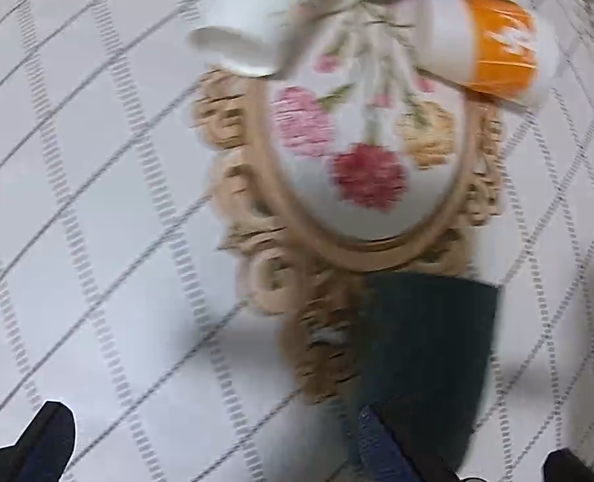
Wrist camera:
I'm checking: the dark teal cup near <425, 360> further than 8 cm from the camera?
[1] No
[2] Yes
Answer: 2
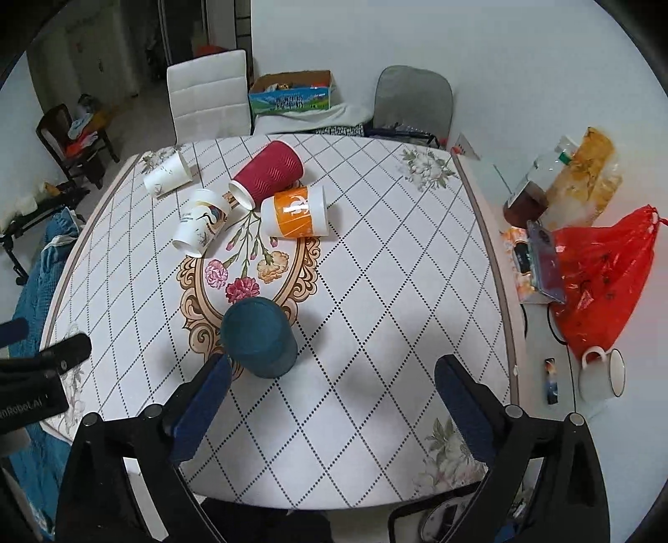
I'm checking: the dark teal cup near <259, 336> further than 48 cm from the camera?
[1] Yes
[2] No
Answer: 2
